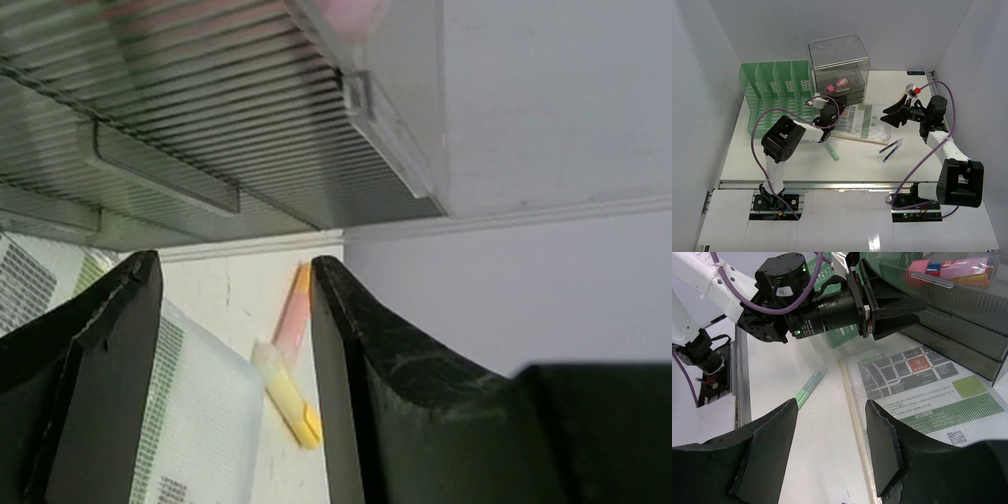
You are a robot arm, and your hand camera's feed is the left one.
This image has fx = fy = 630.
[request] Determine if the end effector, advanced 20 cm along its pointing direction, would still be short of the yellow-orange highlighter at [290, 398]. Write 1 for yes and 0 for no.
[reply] 0
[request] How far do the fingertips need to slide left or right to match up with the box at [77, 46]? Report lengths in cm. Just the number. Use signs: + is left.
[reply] +2.1
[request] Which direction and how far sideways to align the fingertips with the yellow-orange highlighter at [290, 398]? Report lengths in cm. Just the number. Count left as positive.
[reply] -2.9
